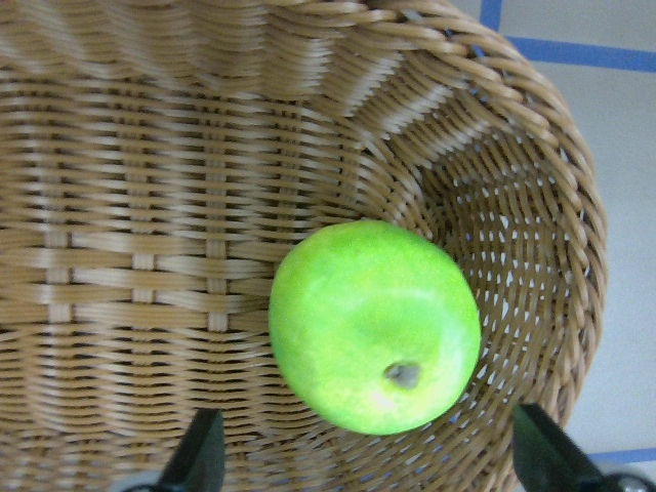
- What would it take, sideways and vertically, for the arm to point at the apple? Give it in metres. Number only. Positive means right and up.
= [0.004, 0.030]
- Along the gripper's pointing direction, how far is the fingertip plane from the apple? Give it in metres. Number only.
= 0.007
